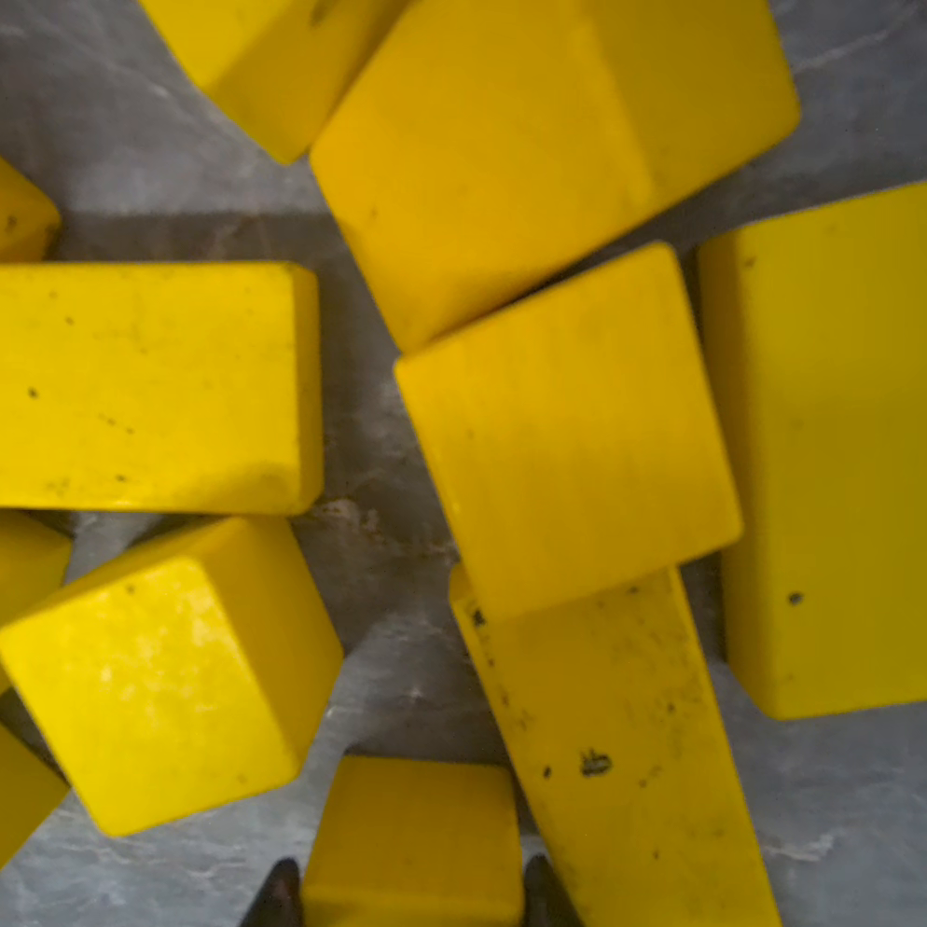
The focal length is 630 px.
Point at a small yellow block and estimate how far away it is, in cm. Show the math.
Position in the image: (412, 879)
Endpoints: (304, 910), (519, 926)
Size in pixels = √((519 - 304)² + (926 - 910)²) = 216 px
Actual size ≈ 2.8 cm
Depth = focal length · actual size / size in pixels = 630 · 2.8 / 216 = 8.2 cm
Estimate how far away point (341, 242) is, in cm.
8.9
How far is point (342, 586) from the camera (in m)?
0.10
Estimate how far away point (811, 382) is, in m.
0.07
